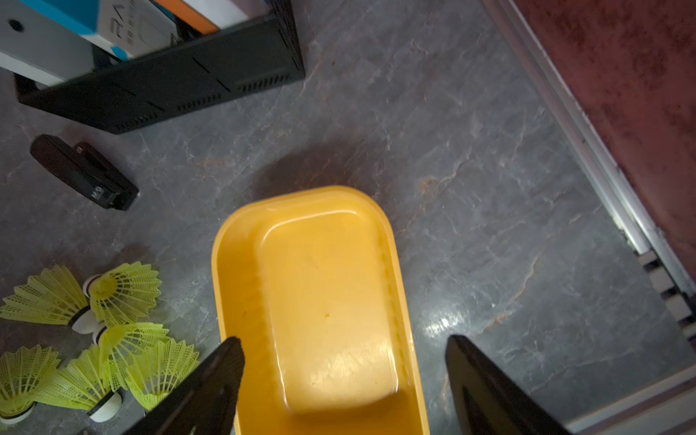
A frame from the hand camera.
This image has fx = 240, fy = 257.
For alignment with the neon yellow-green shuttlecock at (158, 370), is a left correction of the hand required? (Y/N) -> Y
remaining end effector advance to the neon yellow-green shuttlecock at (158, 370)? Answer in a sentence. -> Looking down the gripper's axis, the fingertips are behind the neon yellow-green shuttlecock at (158, 370) by 4.1 in.
